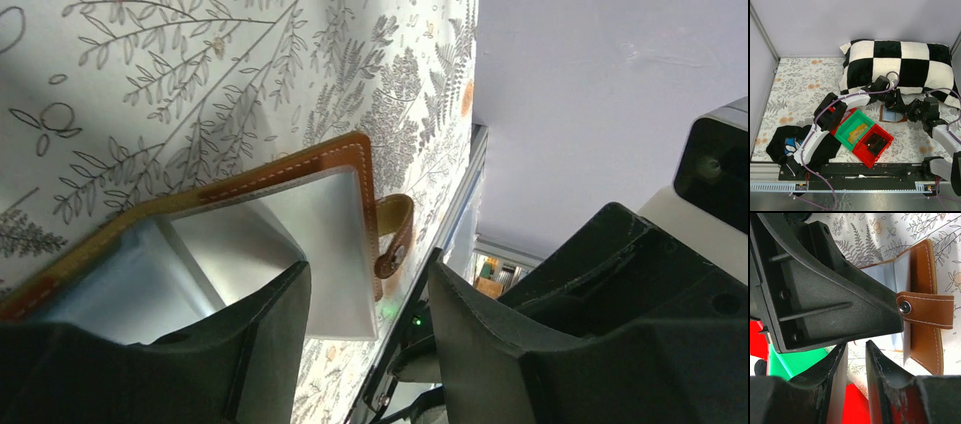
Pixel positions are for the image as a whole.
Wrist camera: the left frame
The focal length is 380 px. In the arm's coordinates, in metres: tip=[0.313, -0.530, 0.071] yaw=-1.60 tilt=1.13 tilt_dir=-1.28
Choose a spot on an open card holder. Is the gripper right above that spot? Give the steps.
Open card holder: pixel (291, 172)
Where the gripper would land: (370, 263)
Error right in the image ≈ -0.014 m
Error up in the image ≈ 0.042 m
Image right, in the arm's axes = (cos(yaw), sin(yaw)) = (cos(-1.60), sin(-1.60)) = (-0.029, -1.000)
Image up, in the arm's axes = (-sin(yaw), cos(yaw)) = (1.000, -0.029)
Move = error right * image right + error up * image up = -0.014 * (-0.029, -1.000) + 0.042 * (1.000, -0.029) = (0.042, 0.013) m
New position = tip + move = (0.313, -0.530) + (0.042, 0.013) = (0.355, -0.517) m
Distance to move = sqrt(0.042^2 + 0.013^2) = 0.044 m
Lined up (within 0.02 m)? 0.044 >= 0.02, so no
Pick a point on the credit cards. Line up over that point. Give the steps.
Credit cards: pixel (330, 239)
Where the gripper would land: (370, 263)
Error right in the image ≈ -0.011 m
Error up in the image ≈ 0.017 m
Image right, in the arm's axes = (cos(yaw), sin(yaw)) = (cos(-1.60), sin(-1.60)) = (-0.029, -1.000)
Image up, in the arm's axes = (-sin(yaw), cos(yaw)) = (1.000, -0.029)
Move = error right * image right + error up * image up = -0.011 * (-0.029, -1.000) + 0.017 * (1.000, -0.029) = (0.017, 0.011) m
New position = tip + move = (0.313, -0.530) + (0.017, 0.011) = (0.330, -0.519) m
Distance to move = sqrt(0.017^2 + 0.011^2) = 0.02025 m
Lined up before moving (within 0.02 m)? 0.02025 >= 0.02, so no
